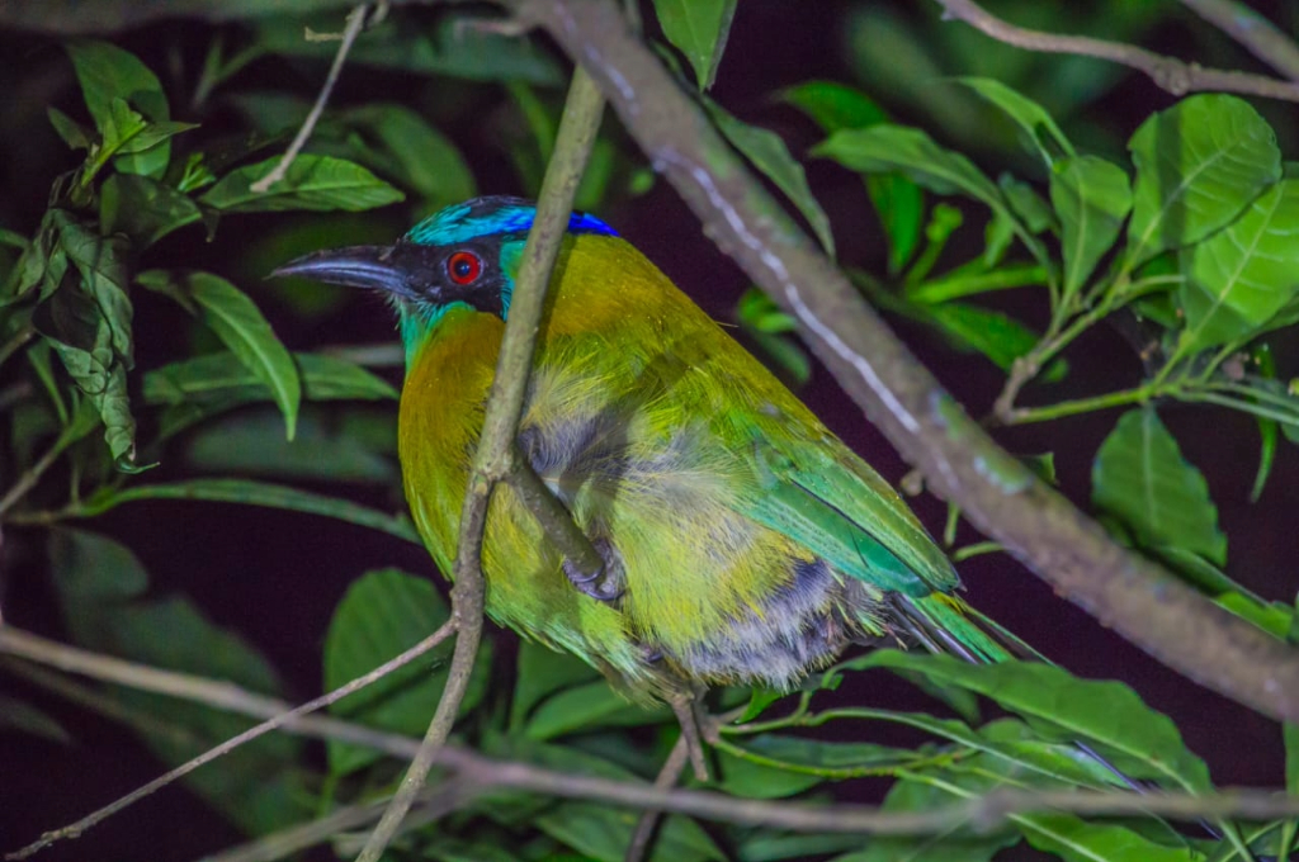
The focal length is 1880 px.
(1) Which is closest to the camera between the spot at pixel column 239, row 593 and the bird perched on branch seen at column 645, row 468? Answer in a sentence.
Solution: Comparing how far the spot at pixel column 239, row 593 and the bird perched on branch seen at column 645, row 468 are from the camera, the nearer is the bird perched on branch seen at column 645, row 468.
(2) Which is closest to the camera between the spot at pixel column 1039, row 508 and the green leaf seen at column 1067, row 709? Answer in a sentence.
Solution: Comparing how far the spot at pixel column 1039, row 508 and the green leaf seen at column 1067, row 709 are from the camera, the nearer is the spot at pixel column 1039, row 508.
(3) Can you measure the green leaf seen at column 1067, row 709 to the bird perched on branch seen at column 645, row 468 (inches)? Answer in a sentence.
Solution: The straight-line distance between the green leaf seen at column 1067, row 709 and the bird perched on branch seen at column 645, row 468 is 5 in.
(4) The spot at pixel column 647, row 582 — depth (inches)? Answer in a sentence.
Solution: From the viewpoint of this photo, the spot at pixel column 647, row 582 is 18 in away.
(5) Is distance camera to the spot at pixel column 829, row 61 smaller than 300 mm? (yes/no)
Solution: No
